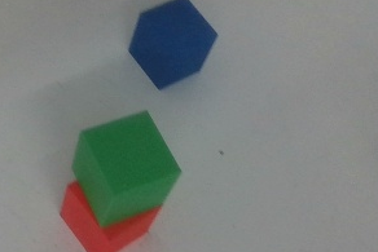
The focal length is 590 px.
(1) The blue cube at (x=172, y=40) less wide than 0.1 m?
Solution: Yes.
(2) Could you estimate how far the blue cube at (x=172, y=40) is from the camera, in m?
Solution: Around 0.511 m.
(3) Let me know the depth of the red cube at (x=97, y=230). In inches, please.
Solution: Around 16.3 in.
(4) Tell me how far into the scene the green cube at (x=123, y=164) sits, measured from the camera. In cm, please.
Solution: Around 37.0 cm.
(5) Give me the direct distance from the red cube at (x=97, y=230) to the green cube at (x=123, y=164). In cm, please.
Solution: Around 6.7 cm.
